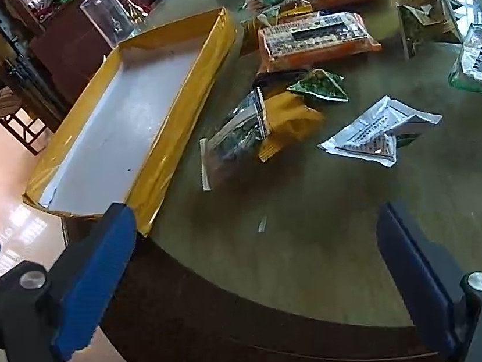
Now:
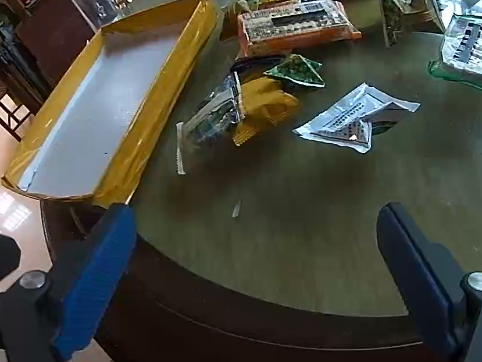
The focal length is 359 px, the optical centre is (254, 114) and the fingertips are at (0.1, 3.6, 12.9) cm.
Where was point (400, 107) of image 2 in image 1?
[423, 119]
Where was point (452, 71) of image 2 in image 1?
[472, 82]
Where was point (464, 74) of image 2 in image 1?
out of view
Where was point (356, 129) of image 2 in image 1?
[381, 143]
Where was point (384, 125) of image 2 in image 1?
[407, 138]
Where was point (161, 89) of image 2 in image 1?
[184, 105]
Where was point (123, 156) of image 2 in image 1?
[148, 174]
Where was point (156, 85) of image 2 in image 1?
[179, 101]
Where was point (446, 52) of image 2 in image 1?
[465, 62]
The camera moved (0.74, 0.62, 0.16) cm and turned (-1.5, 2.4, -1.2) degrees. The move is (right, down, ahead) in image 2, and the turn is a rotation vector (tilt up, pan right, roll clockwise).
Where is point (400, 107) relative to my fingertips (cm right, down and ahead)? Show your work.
Match in image 1: (423, 119)
Lens distortion: too large to triangulate
Depth ≈ 25.8 cm
Right of the camera ≈ 11.1 cm
Down from the camera ≈ -0.5 cm
From the fingertips = (right, down, depth) − fingertips = (11.1, -0.5, 25.8) − (0.1, 3.6, 12.9) = (11.0, -4.1, 12.9) cm
Between the fingers? no
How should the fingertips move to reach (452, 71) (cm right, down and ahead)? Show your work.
Match in image 1: (472, 82)
Lens distortion: too large to triangulate
Depth ≈ 25.5 cm
Right of the camera ≈ 15.9 cm
Down from the camera ≈ -3.4 cm
From the fingertips = (right, down, depth) − fingertips = (15.9, -3.4, 25.5) − (0.1, 3.6, 12.9) = (15.8, -7.0, 12.6) cm
Between the fingers? no
